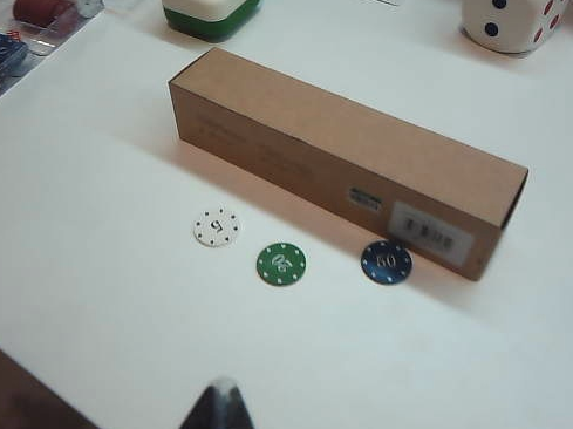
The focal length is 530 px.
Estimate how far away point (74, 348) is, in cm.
37.7
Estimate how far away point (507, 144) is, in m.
0.490
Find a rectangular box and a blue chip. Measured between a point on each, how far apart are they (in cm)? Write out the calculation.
Rectangular box: pixel (348, 157), depth ≈ 39.7 cm
Blue chip: pixel (386, 263), depth ≈ 41.2 cm
Gap across the image ≈ 8.7 cm
Depth gap = 41.2 - 39.7 = 1.5 cm
Straight-line distance = √(gap across the image² + depth gap²) = √(8.7² + 1.5²) = 8.8 cm
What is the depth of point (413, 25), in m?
0.615
